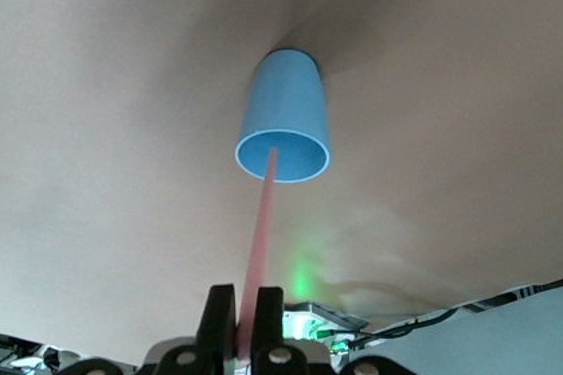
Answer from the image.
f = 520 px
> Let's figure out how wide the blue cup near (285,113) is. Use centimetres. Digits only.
6.6
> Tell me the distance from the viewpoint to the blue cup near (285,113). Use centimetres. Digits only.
40.6
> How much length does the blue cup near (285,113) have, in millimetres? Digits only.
119
